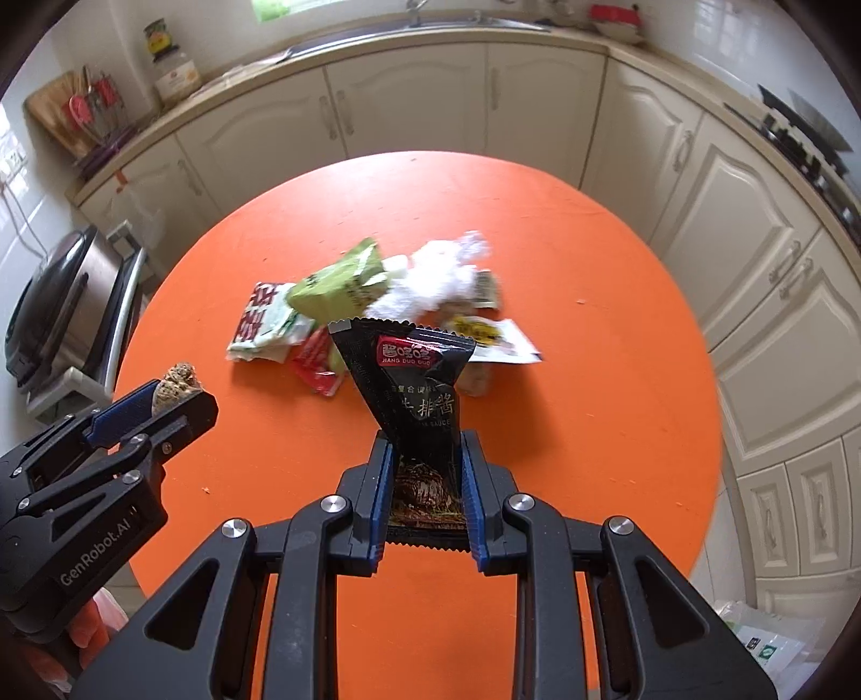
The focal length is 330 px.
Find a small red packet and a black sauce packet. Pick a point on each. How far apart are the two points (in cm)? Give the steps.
Small red packet: at (318, 363), depth ≈ 21.3 cm
Black sauce packet: at (414, 388), depth ≈ 10.6 cm
Gap in the image plane ≈ 6.7 cm
Depth gap = 21.3 - 10.6 = 10.7 cm
Straight-line distance = √(gap in the image plane² + depth gap²) = √(6.7² + 10.7²) = 12.6 cm
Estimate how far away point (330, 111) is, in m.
0.667
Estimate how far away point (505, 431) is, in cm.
18.9
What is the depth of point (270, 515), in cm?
17.6
